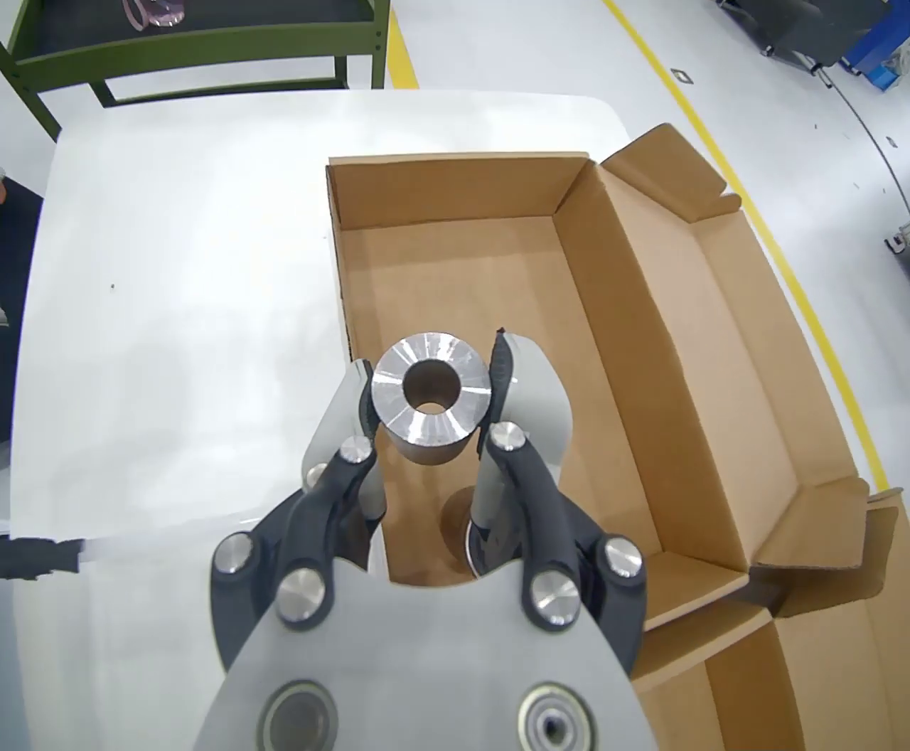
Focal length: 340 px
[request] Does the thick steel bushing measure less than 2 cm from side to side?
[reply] no
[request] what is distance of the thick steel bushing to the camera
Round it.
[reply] 11 cm
